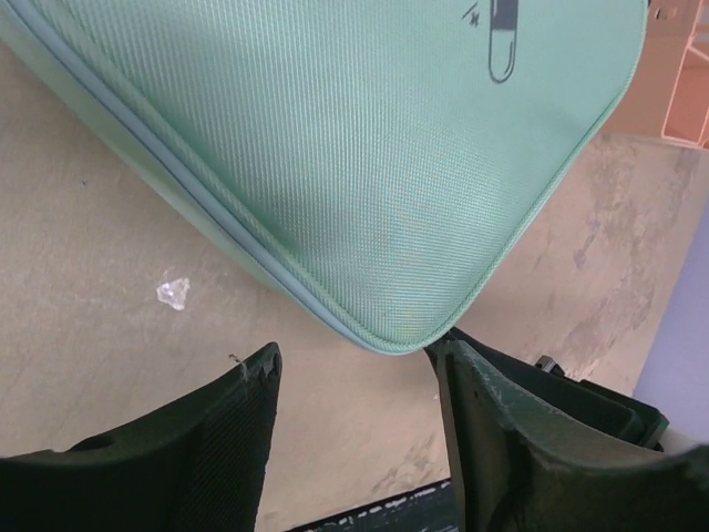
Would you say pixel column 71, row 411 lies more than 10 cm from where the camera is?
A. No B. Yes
B. Yes
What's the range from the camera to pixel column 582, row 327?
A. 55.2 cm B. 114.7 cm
A. 55.2 cm
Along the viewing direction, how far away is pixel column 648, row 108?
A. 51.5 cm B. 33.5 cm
B. 33.5 cm
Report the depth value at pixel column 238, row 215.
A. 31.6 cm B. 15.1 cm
B. 15.1 cm
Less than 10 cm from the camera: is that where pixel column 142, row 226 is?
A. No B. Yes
A. No
